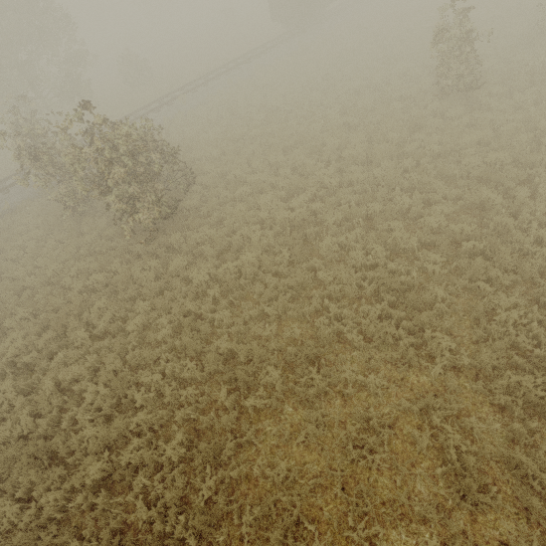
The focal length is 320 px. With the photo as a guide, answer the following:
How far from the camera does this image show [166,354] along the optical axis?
27.2 feet

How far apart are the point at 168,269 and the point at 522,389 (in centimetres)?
917

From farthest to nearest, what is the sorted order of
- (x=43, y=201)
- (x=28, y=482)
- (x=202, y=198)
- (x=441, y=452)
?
1. (x=43, y=201)
2. (x=202, y=198)
3. (x=28, y=482)
4. (x=441, y=452)

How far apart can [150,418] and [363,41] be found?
993 inches

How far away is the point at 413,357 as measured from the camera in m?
6.84

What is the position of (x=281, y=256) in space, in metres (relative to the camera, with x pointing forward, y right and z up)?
(9.38, 0.24, 0.50)

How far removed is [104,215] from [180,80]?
1901 centimetres

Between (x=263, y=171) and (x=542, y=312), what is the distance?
10228mm

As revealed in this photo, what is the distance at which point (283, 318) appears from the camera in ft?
27.5

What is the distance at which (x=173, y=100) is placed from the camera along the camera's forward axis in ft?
70.7

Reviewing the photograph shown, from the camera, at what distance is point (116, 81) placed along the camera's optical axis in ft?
108

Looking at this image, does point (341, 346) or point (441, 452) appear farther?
point (341, 346)

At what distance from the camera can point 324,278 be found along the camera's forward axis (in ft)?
27.5

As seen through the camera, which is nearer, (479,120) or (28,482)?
(28,482)

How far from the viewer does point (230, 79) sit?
2173 cm

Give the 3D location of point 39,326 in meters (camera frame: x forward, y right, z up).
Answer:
(9.98, -7.57, -1.73)

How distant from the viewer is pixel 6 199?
55.8 ft

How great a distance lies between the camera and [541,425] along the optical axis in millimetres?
5829

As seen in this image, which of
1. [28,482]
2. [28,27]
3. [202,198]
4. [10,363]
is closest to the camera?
[28,482]

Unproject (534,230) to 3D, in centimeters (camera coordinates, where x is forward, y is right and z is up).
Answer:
(820, 647, 107)

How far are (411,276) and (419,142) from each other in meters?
6.57

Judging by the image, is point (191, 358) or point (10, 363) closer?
point (191, 358)

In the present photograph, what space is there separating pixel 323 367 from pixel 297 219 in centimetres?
497
